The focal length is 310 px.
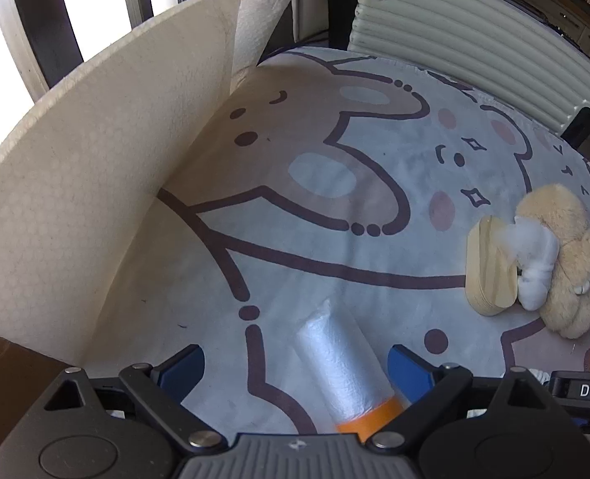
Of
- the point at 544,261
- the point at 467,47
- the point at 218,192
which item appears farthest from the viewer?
the point at 467,47

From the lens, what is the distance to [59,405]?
0.063m

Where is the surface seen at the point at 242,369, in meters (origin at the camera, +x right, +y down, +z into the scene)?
(-0.037, 0.089, 0.197)

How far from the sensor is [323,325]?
17.6cm

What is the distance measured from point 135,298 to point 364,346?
17.9 cm

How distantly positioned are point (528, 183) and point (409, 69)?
24.5 cm

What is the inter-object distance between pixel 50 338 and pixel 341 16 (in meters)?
0.568

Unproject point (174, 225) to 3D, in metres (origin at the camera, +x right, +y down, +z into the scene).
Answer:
(-0.106, -0.014, 0.261)

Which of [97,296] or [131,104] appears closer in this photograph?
[131,104]

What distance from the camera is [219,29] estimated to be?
0.838 ft

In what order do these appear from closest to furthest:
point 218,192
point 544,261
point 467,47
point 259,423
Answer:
point 259,423
point 544,261
point 218,192
point 467,47

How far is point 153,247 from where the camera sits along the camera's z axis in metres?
0.250

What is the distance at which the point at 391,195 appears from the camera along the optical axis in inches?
10.98

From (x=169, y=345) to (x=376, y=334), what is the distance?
15.2 cm

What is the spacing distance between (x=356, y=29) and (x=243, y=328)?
458mm

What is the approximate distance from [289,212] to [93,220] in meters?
0.159

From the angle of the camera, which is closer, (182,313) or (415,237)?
(182,313)

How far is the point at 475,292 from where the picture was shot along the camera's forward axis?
0.715ft

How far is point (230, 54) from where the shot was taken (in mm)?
308

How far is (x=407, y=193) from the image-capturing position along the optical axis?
0.925 ft

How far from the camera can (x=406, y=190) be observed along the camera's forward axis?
283 mm

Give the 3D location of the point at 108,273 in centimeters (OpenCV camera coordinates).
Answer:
(-15.6, 2.5, 22.5)

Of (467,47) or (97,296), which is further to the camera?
(467,47)
